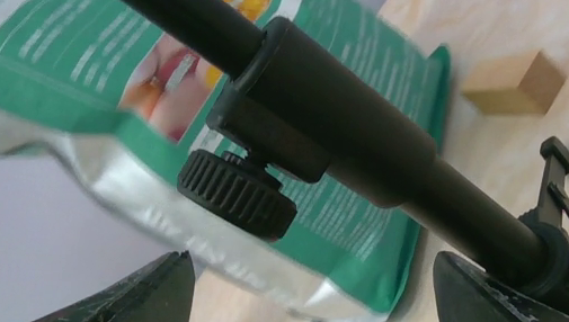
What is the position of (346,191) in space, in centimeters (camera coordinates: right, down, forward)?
(3.2, 1.6, 25.0)

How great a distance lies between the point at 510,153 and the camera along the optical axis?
0.834ft

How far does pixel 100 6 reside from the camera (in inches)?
9.32

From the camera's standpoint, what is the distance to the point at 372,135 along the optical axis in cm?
8.8

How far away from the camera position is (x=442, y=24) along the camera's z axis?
427 mm

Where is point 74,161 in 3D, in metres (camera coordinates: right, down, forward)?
(-0.102, 0.001, 0.247)

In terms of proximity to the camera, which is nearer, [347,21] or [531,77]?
[531,77]

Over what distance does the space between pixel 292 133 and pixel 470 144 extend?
0.762ft

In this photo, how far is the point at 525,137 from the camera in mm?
251

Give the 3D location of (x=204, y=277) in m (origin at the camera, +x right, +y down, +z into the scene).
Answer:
(-0.096, 0.143, 0.596)

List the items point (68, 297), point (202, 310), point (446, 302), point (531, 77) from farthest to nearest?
point (68, 297) > point (202, 310) > point (531, 77) > point (446, 302)

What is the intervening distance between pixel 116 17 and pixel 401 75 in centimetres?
16.1

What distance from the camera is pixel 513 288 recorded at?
0.347 feet

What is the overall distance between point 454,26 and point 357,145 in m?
0.354

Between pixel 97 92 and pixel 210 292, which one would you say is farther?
pixel 210 292

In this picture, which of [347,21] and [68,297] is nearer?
[347,21]

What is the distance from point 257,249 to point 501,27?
0.769 ft

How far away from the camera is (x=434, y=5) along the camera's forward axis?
46.5cm

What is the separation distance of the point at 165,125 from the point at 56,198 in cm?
45.5

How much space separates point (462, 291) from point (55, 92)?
18.5 cm

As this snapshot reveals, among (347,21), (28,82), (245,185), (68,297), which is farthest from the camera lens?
(68,297)

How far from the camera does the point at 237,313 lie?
0.450m

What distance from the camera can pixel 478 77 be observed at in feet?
0.910
